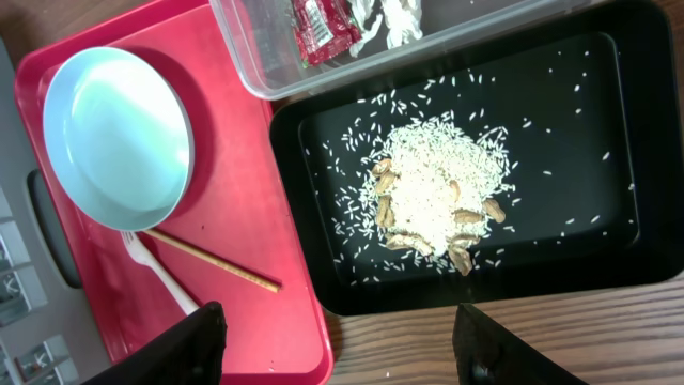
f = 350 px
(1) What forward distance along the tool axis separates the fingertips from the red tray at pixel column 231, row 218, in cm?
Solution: 23.9
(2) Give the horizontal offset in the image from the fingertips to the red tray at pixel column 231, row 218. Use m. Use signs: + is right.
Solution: -0.111
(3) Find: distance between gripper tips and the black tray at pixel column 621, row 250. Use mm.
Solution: 281
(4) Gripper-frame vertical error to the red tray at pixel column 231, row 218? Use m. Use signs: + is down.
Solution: 0.101
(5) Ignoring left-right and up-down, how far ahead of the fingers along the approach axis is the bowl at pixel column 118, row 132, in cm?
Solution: 28.2
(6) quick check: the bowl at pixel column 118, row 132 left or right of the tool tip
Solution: left
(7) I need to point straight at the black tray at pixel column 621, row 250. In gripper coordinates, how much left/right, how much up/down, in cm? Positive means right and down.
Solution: [22.0, 8.2]
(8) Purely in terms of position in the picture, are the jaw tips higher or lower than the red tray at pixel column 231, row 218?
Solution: lower
